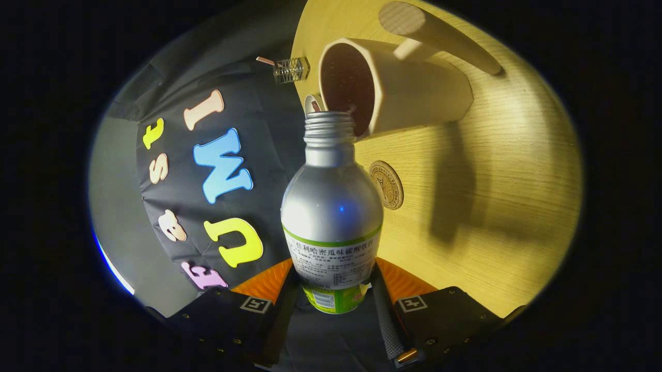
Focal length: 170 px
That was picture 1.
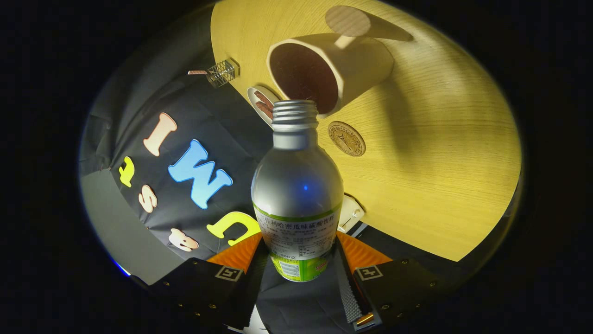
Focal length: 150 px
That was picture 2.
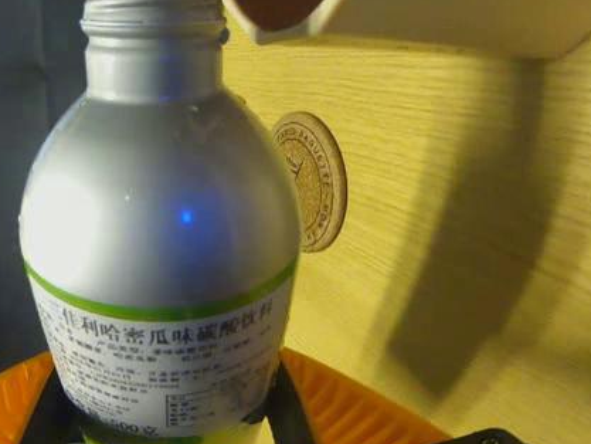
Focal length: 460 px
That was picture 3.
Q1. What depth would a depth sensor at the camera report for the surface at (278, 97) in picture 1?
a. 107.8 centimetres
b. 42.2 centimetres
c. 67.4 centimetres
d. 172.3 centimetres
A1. c

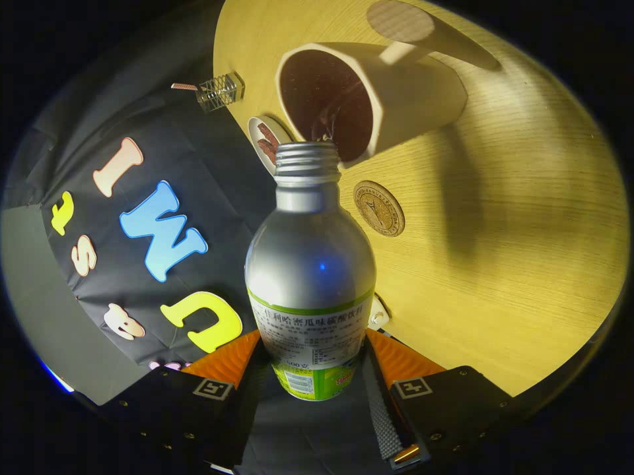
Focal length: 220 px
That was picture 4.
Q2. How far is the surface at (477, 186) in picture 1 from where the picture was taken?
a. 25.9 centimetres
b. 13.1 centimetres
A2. b

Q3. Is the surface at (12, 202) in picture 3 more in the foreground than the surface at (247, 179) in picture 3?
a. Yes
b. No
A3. b

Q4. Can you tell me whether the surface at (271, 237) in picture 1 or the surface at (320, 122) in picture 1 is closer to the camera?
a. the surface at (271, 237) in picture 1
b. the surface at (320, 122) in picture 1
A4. b

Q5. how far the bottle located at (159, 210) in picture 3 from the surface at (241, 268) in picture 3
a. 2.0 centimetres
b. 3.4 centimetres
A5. a

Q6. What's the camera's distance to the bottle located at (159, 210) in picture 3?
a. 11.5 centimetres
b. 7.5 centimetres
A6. b

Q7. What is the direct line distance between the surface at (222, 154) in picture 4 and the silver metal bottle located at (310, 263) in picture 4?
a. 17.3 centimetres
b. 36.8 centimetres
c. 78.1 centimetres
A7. c

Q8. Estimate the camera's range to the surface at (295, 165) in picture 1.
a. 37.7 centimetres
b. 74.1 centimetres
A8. b

